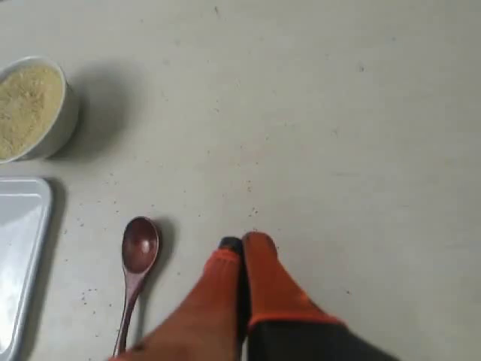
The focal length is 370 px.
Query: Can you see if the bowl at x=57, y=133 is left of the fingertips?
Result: yes
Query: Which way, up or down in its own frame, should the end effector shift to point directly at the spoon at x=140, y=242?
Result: In the gripper's own frame, pointing straight at the spoon at x=140, y=242 requires the gripper to move down.
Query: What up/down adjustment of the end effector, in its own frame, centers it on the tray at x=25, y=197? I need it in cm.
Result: The gripper's vertical error to the tray at x=25, y=197, expressed in its own frame, is 10.8 cm down.
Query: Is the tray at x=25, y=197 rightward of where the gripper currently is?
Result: no
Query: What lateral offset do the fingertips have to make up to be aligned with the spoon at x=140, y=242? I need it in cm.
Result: For the spoon at x=140, y=242: 9.1 cm to the left.
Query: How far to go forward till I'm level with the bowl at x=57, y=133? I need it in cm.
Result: Close to 26.2 cm.
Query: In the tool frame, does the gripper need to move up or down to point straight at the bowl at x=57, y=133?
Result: In the tool frame, pointing straight at the bowl at x=57, y=133 requires the gripper to move down.
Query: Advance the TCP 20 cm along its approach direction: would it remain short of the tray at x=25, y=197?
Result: yes
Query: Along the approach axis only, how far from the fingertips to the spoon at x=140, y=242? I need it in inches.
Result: It's 7.8 in.
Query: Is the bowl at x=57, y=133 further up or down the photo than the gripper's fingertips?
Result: The bowl at x=57, y=133 is further up in the photo.
